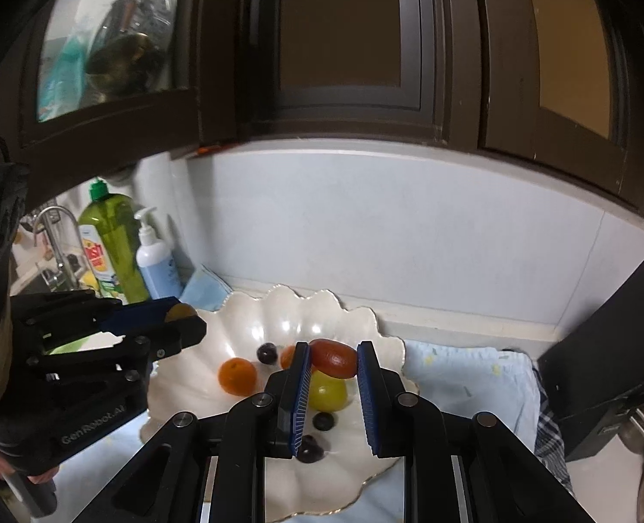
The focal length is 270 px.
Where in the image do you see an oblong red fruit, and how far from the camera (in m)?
(334, 359), 0.113 m

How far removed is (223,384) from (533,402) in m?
0.37

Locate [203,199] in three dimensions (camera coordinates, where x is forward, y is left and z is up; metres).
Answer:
(0.340, 0.166, 0.089)

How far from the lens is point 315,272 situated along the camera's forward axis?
348 millimetres

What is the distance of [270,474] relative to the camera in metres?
0.19

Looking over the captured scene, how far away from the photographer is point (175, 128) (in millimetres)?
240

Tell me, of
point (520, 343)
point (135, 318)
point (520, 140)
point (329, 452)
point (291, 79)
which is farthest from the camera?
point (291, 79)

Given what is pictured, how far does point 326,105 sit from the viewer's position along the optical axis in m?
0.37

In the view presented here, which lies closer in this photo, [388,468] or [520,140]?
[388,468]

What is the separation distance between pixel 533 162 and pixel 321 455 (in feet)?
1.36

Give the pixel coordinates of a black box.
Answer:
(610, 368)

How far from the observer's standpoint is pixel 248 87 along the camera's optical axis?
1.180ft

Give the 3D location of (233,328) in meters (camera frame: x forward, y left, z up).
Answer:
(0.332, 0.118, -0.088)

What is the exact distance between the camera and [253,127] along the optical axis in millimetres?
355

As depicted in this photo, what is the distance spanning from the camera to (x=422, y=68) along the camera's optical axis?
0.29 meters

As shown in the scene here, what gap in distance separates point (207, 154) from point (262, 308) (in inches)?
8.77

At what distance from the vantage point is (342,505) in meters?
0.12

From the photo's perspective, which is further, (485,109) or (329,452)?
(485,109)

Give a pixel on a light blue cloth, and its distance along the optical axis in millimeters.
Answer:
(468, 378), 269 millimeters

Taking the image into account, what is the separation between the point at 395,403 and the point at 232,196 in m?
0.32
